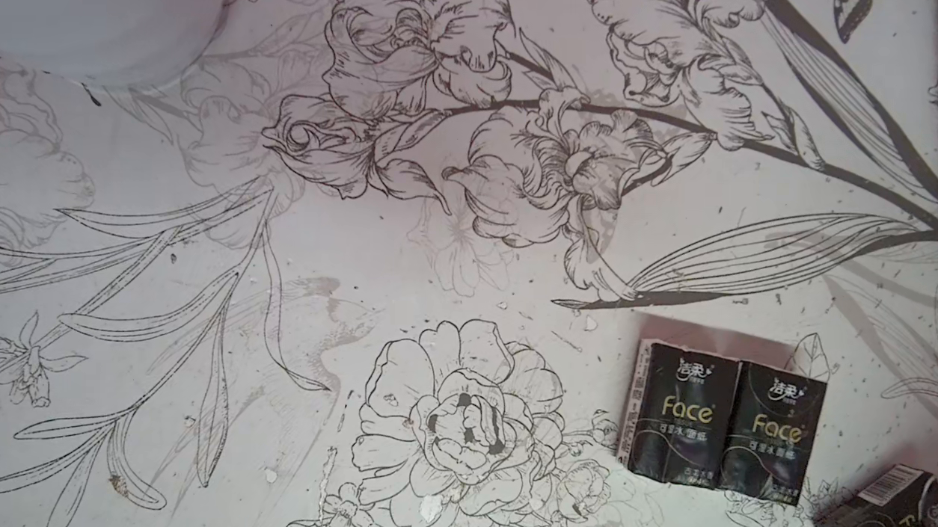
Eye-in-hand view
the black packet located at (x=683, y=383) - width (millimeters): 49
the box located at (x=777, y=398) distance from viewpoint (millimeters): 248
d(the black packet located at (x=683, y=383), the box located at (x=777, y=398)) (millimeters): 51
